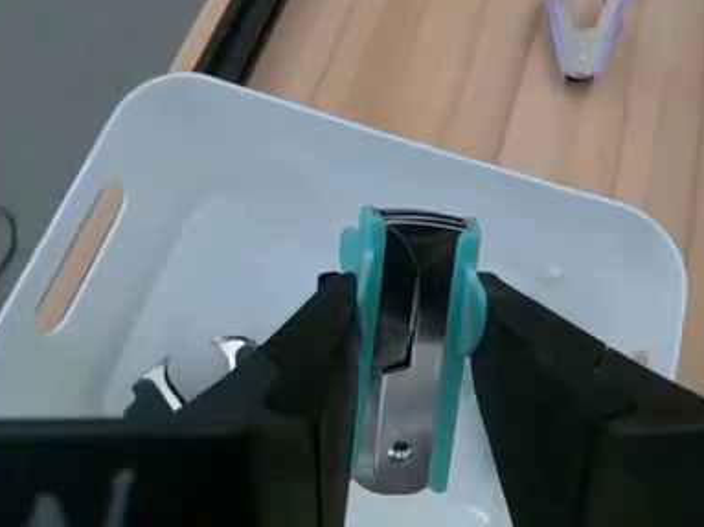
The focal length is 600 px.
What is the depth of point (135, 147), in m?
0.216
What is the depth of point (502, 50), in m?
0.311
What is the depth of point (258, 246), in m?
0.266
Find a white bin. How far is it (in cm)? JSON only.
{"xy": [245, 171], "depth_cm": 24.7}
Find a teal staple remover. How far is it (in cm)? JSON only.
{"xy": [408, 250], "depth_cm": 10.4}
